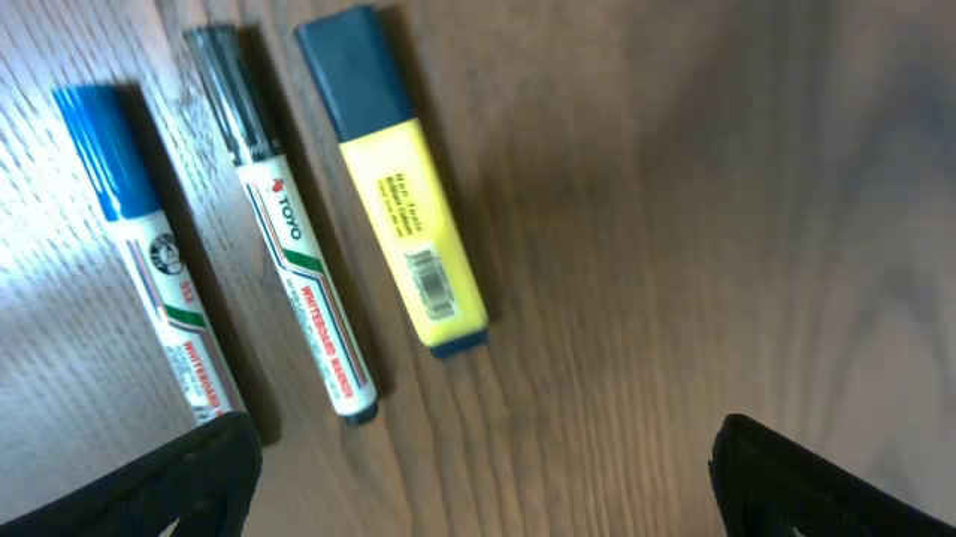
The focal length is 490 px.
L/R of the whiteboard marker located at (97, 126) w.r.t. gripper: Left.
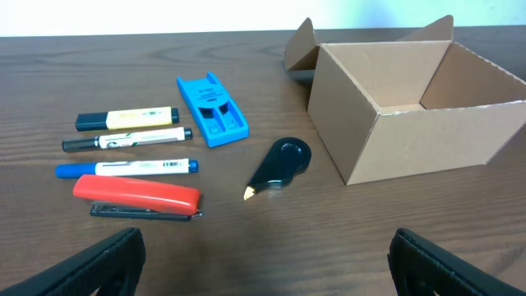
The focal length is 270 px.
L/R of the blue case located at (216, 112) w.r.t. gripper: Left.
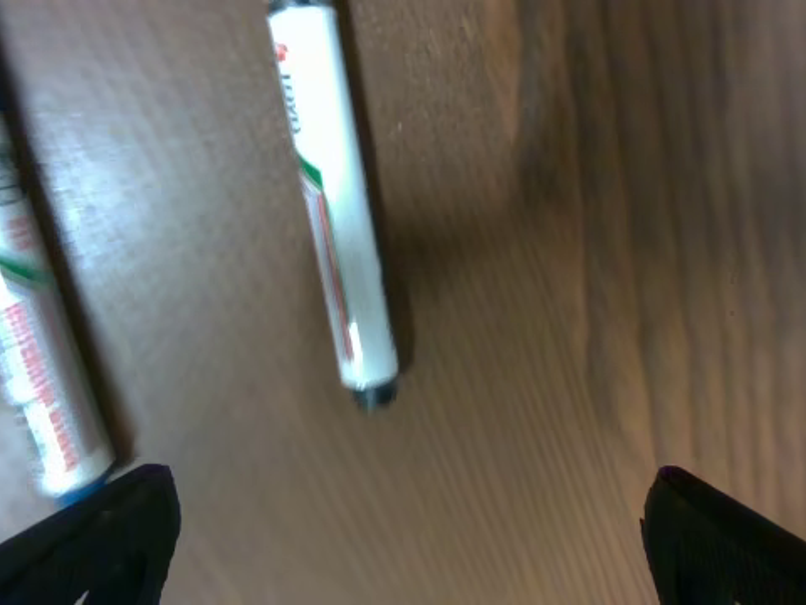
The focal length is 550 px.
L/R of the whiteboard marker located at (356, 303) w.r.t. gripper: Left.
